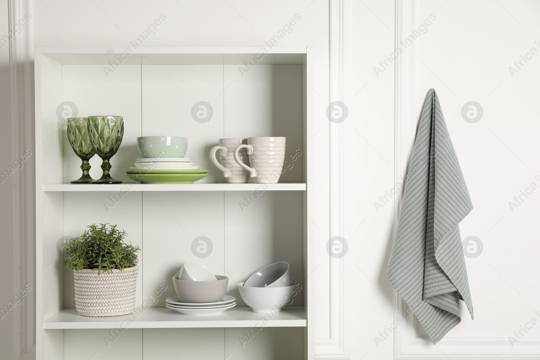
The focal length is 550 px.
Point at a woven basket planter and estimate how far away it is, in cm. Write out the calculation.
Position in the image: (105, 291)
Edges: (75, 295), (135, 288)
Span in the image = √((135 − 75)² + (295 − 288)²) = 60 px
Real span ≈ 15.0 cm
Depth = focal length × real span / span in the image = 550 × 15.0 / 60 = 137.5 cm
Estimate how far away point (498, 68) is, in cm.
153.4
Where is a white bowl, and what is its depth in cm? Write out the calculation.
Position in the image: (266, 297)
Edges: (240, 296), (291, 298)
Span in the image = √((291 − 240)² + (298 − 296)²) = 51 px
Real span ≈ 12.9 cm
Depth = focal length × real span / span in the image = 550 × 12.9 / 51 = 139.1 cm
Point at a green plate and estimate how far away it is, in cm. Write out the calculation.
Position in the image: (167, 178)
Edges: (128, 177), (207, 175)
Span in the image = √((207 − 128)² + (177 − 175)²) = 79 px
Real span ≈ 19.3 cm
Depth = focal length × real span / span in the image = 550 × 19.3 / 79 = 134.4 cm
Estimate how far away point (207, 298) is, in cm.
138.6
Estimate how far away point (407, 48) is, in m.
1.524
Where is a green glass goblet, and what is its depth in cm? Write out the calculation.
Position in the image: (106, 141)
Edges: (105, 116), (106, 183)
Span in the image = √((106 − 105)² + (183 − 116)²) = 67 px
Real span ≈ 16.7 cm
Depth = focal length × real span / span in the image = 550 × 16.7 / 67 = 137.1 cm
